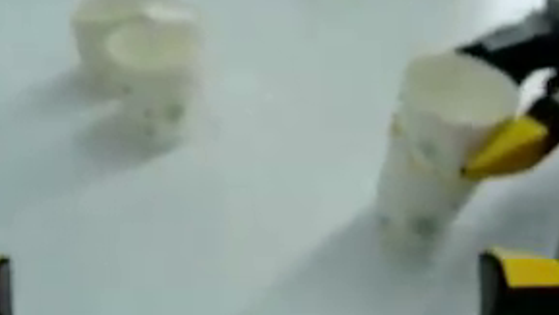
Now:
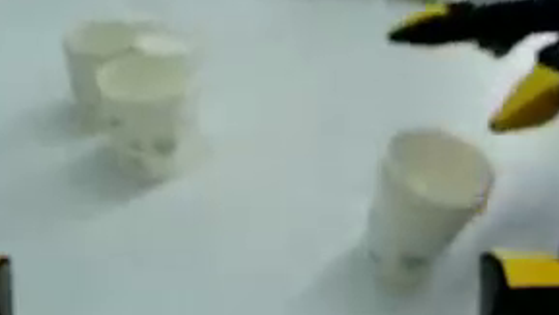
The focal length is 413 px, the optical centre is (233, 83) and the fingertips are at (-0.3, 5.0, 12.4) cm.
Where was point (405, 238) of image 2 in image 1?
[415, 200]
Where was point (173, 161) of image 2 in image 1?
[181, 128]
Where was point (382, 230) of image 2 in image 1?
[392, 193]
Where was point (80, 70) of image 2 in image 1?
[87, 40]
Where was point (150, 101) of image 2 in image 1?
[157, 70]
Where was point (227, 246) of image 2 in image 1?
[235, 213]
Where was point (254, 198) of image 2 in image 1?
[262, 165]
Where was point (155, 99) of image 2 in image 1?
[163, 69]
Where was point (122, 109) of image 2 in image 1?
[131, 77]
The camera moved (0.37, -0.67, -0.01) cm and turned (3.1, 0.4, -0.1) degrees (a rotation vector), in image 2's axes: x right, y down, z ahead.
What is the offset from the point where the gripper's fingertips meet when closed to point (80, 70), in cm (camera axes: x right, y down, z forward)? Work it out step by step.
In image 1: (87, 40)
Lens distortion: small
With the camera's turn undone = (87, 40) rotated by (-3.1, -0.4, 0.1) degrees = (84, 62)
Shift in y = 62 - 70 = -8 px, too small to triangulate
Depth by eye ≈ 34.5 cm
Right of the camera ≈ -13.4 cm
Down from the camera ≈ -1.2 cm
Offset = (right, down, depth) - fingertips = (-13.4, -1.2, 34.5) - (-0.3, 5.0, 12.4) = (-13.1, -6.2, 22.1) cm
If I closed now, would that point be between the fingertips? no
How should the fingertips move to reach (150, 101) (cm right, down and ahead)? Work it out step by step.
In image 1: (157, 70)
Lens distortion: small
With the camera's turn undone = (157, 70) rotated by (-3.1, -0.4, 0.1) degrees = (154, 92)
Shift in y = 92 - 101 = -9 px, too small to triangulate
Depth by eye ≈ 28.2 cm
Right of the camera = (x - centre x) * depth / focal length = (150 - 233) * 28.2 / 413 = -5.7 cm
Down from the camera = (y - centre y) * depth / focal length = (101 - 83) * 28.2 / 413 = 1.2 cm
Offset = (right, down, depth) - fingertips = (-5.7, 1.2, 28.2) - (-0.3, 5.0, 12.4) = (-5.4, -3.8, 15.8) cm
If I closed now, would that point be between the fingertips? no
